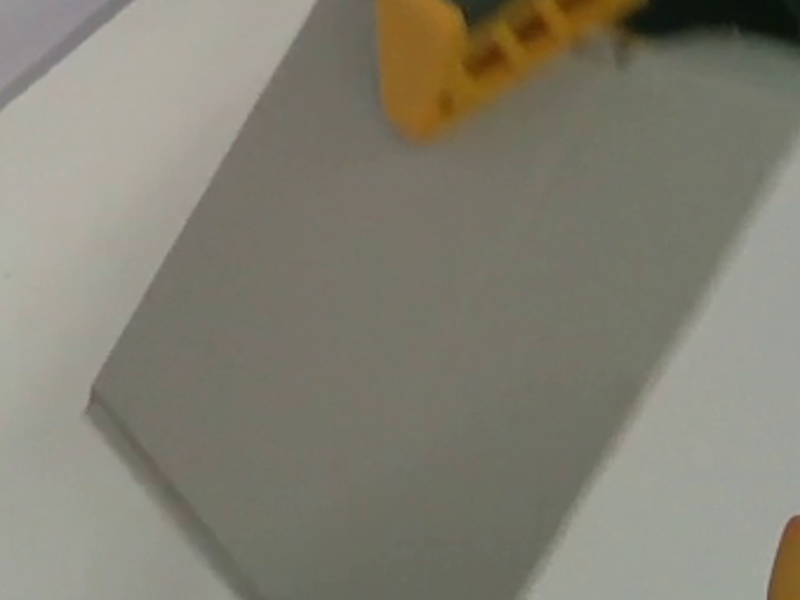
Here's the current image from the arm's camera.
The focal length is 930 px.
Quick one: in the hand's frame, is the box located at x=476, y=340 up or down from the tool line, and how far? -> 3.4 cm down.
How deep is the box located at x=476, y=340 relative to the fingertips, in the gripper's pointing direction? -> 9.2 cm forward.
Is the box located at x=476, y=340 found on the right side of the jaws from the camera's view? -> yes
